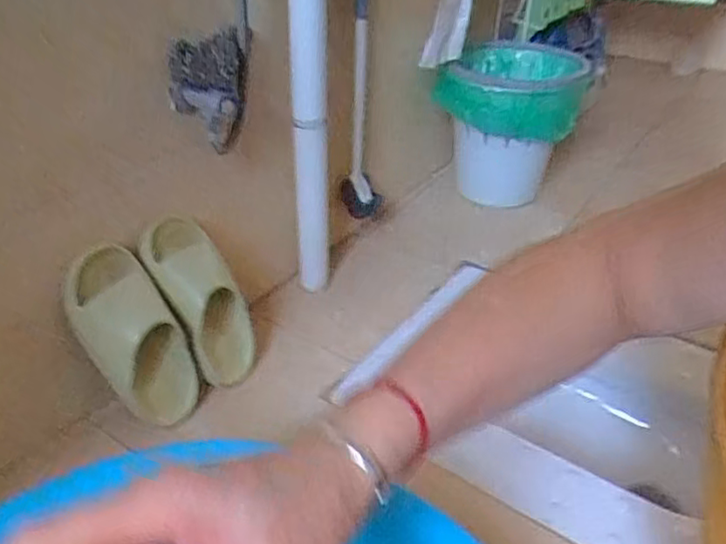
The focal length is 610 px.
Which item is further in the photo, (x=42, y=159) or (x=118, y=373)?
(x=118, y=373)

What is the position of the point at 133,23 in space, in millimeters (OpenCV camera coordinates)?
(-231, -251, 600)

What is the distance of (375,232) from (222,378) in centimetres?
46.5

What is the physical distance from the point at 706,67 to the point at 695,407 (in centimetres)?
160.7

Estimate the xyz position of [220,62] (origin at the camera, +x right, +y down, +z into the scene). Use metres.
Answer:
(-0.163, -0.240, 0.685)

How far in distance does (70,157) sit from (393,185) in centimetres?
79.5

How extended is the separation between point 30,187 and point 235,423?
37.2 cm

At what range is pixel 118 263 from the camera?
669 millimetres

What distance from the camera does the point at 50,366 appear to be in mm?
694

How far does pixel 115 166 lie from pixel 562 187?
100.4cm

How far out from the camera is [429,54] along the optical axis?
1.030 meters

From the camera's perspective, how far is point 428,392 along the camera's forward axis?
0.279 metres

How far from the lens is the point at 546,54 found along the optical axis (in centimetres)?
132.3

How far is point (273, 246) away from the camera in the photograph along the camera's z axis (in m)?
1.000

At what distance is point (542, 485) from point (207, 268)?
479mm

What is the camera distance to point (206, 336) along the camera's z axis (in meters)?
0.772

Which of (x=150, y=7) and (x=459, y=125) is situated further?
(x=459, y=125)

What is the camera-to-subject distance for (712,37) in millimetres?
1975

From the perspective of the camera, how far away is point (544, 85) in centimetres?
113.1

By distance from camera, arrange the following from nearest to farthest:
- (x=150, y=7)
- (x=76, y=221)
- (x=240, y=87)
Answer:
(x=150, y=7) < (x=76, y=221) < (x=240, y=87)

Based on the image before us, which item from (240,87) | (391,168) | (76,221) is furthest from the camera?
(391,168)

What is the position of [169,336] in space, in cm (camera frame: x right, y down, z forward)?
(-22.6, 7.6, 69.8)
